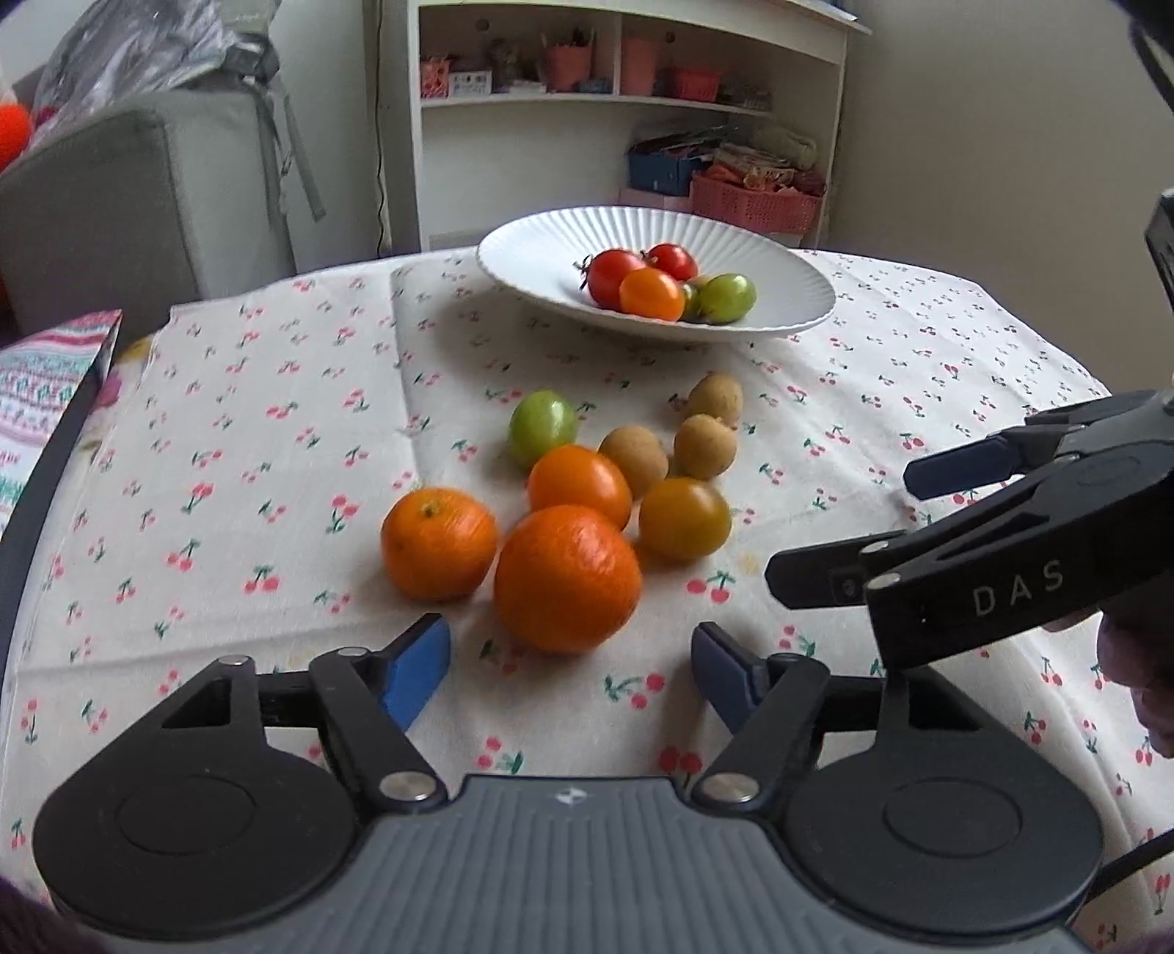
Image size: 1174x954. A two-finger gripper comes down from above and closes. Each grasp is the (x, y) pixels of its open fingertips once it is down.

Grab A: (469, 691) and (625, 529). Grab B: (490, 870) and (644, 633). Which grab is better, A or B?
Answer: A

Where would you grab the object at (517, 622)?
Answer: [[465, 605], [672, 613]]

